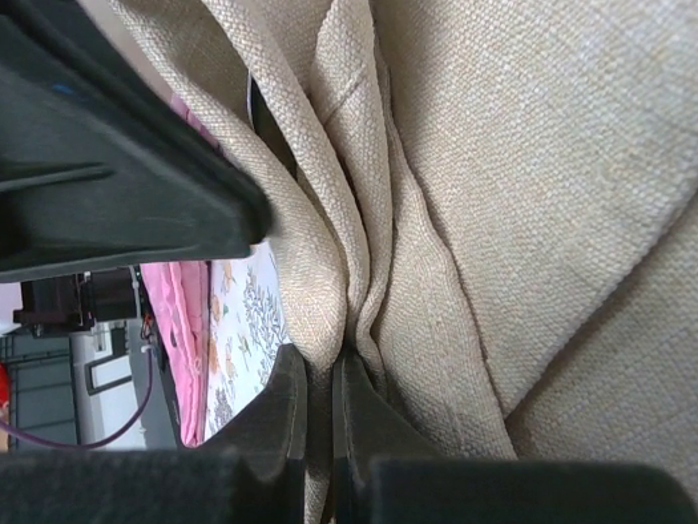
The distance from the camera to the napkin at pixel column 543, row 165 comes out to nine centimetres.
The distance from the camera to the point at column 658, row 294 comes out to eight centimetres.
The distance from the camera to the point at column 586, row 127 comes out to eight centimetres.
The distance from the camera to the point at column 484, row 244 comes out to ten centimetres.
The distance from the camera to the point at column 652, row 322 comes out to eight centimetres.
The distance from the camera to the point at column 406, row 411 comes out to twelve centimetres.
Seen from the camera, the point at column 428, row 168 lies at a depth of twelve centimetres.
